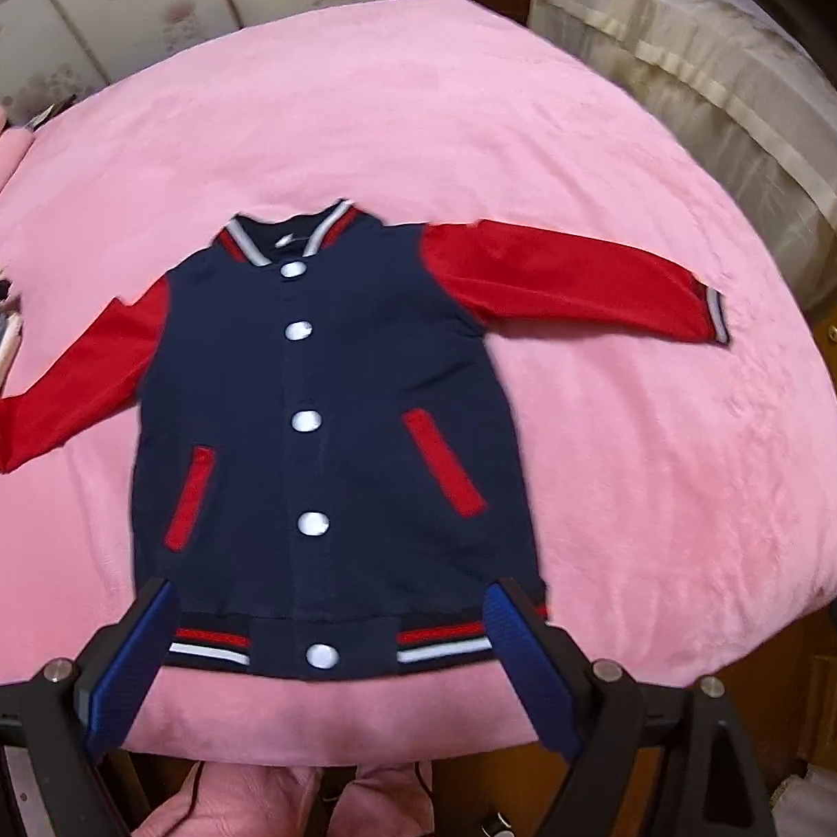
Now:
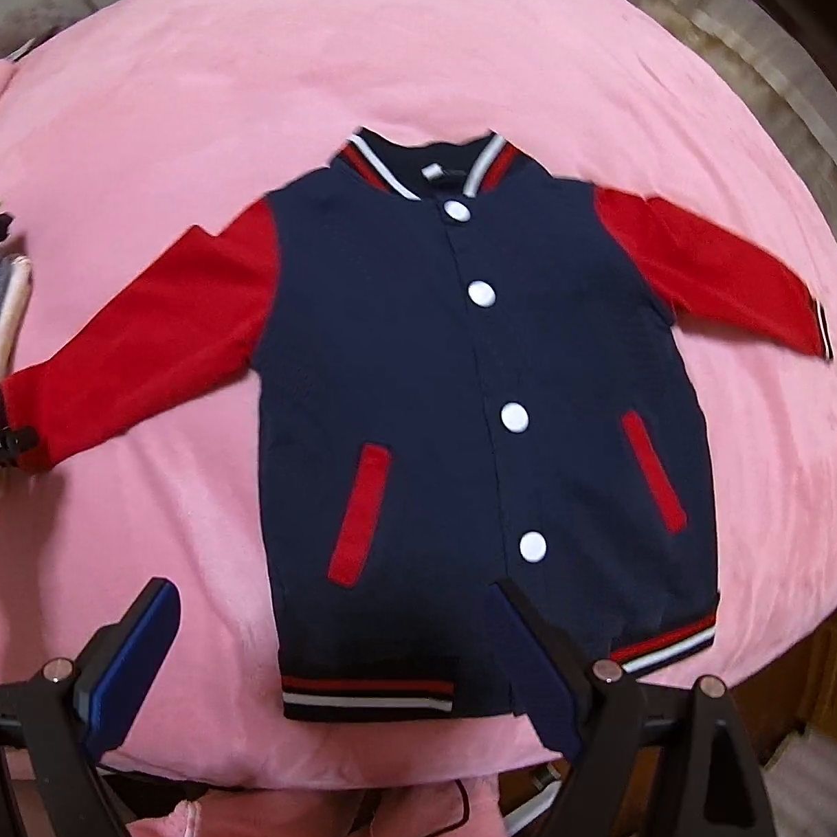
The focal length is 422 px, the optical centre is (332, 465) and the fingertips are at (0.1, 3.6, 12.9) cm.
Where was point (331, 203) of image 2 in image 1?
[205, 274]
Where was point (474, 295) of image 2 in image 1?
[290, 333]
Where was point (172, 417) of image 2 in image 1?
[90, 432]
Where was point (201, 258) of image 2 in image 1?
[117, 321]
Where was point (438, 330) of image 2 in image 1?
[260, 361]
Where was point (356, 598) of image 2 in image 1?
[182, 561]
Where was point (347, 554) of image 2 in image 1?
[179, 526]
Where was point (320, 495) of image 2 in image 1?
[167, 483]
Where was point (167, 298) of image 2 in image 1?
[95, 350]
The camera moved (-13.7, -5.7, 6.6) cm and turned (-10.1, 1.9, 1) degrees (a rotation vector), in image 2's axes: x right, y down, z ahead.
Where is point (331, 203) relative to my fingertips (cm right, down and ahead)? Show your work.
In image 1: (205, 274)
Lens distortion: too large to triangulate
Depth by eye ≈ 25.6 cm
Right of the camera ≈ -0.1 cm
Down from the camera ≈ -18.5 cm
From the fingertips = (right, down, depth) - fingertips = (-0.1, -18.5, 25.6) - (0.1, 3.6, 12.9) = (-0.2, -22.1, 12.7) cm
If I closed now, would that point be between the fingertips? no
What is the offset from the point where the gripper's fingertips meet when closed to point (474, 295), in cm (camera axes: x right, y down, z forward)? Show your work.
In image 1: (290, 333)
Lens distortion: too large to triangulate
Depth by eye ≈ 24.2 cm
Right of the camera ≈ 9.0 cm
Down from the camera ≈ -10.8 cm
From the fingertips = (right, down, depth) - fingertips = (9.0, -10.8, 24.2) - (0.1, 3.6, 12.9) = (8.9, -14.4, 11.3) cm
If I closed now, would that point be between the fingertips? no
